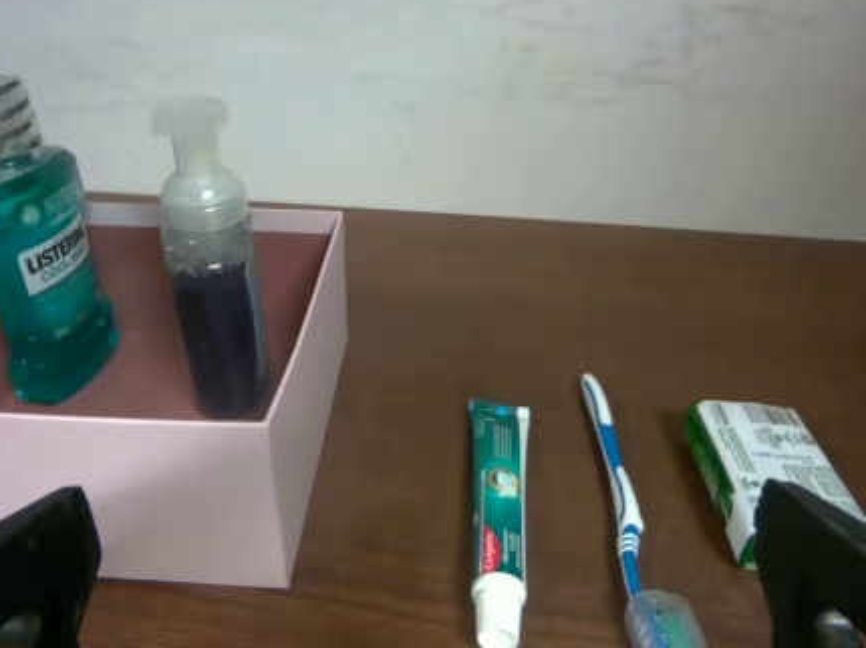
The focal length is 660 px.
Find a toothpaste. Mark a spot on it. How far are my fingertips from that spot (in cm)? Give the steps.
Where the fingertips would meet: at (407, 523), depth ≈ 9.5 cm
Toothpaste: at (502, 423), depth ≈ 34.9 cm
Forward = object depth - fingertip depth = 34.9 - 9.5 = 25.4 cm
Right of the fingertips ≈ 5.0 cm
Down from the fingertips ≈ 4.0 cm
Total distance = √(forward² + right² + down²) = √(25.4² + 5.0² + 4.0²) = 26.2 cm
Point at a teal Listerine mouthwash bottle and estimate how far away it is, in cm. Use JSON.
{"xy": [19, 194], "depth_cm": 32.0}
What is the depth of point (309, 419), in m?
0.315
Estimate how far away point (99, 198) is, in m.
0.656
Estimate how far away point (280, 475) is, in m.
0.260
